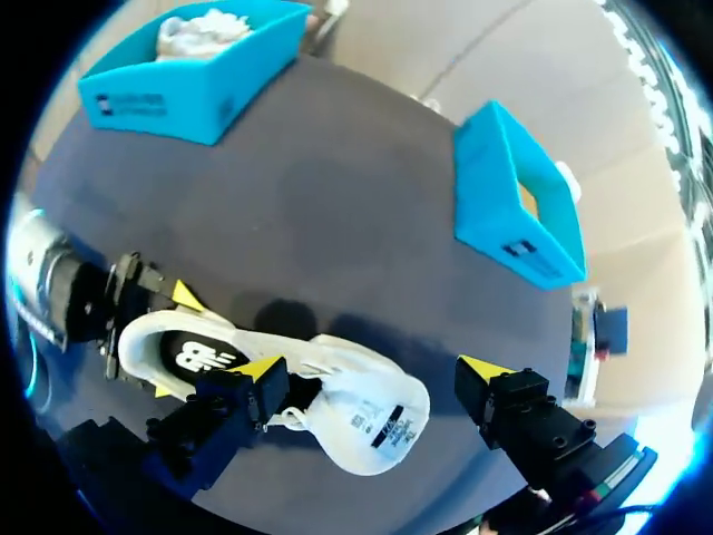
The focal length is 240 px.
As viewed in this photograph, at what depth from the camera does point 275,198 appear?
0.268 meters

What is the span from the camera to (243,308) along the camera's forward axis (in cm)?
23.2

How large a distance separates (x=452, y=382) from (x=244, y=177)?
0.427 m

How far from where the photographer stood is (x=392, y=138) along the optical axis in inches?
14.69

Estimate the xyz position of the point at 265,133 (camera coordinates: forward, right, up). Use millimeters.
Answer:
(274, -157, 207)

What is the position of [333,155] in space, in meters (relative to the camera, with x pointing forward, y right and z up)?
(0.315, -0.058, 0.176)

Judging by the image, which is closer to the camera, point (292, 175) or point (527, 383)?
point (527, 383)

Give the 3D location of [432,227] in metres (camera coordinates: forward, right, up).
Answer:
(0.368, 0.098, 0.075)

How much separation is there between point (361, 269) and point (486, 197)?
22.8 centimetres

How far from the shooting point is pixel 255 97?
0.273 meters

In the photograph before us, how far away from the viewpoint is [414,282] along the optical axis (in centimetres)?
33.3

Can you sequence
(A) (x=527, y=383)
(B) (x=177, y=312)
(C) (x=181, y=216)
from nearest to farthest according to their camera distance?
1. (A) (x=527, y=383)
2. (B) (x=177, y=312)
3. (C) (x=181, y=216)

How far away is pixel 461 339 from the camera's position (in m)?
0.354

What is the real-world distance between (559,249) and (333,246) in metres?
0.382

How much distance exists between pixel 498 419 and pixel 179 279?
11.91 inches

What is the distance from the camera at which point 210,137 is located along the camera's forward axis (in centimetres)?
22.3

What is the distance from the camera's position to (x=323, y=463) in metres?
0.228

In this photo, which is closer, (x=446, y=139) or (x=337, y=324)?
(x=337, y=324)

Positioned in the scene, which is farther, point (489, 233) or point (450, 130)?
point (450, 130)

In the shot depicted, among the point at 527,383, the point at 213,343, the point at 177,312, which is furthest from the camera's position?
the point at 213,343

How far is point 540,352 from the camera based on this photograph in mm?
471

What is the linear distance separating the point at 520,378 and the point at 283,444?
274 millimetres

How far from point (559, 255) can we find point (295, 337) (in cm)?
46.0
